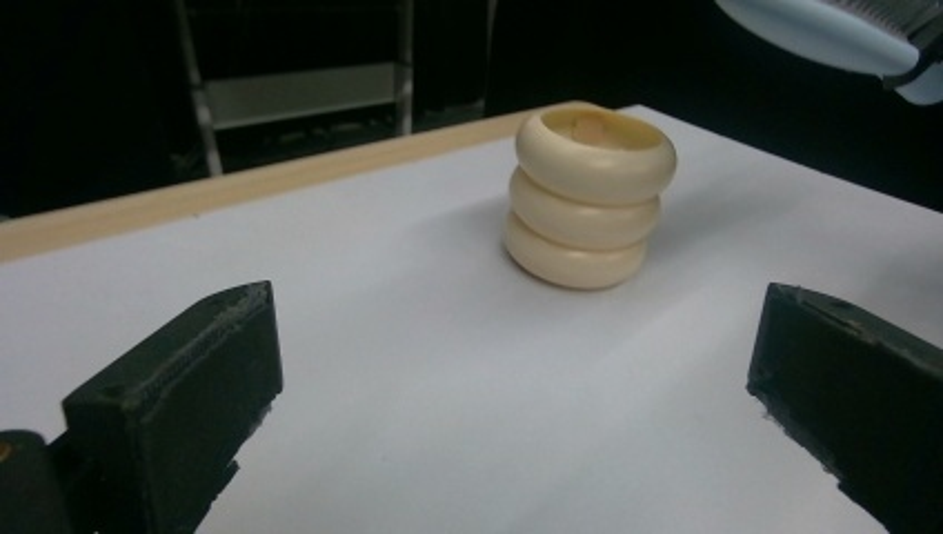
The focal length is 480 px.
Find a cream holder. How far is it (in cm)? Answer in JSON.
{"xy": [597, 161], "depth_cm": 27.5}
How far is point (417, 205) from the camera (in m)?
0.402
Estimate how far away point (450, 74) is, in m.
2.408
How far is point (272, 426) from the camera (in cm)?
22.6
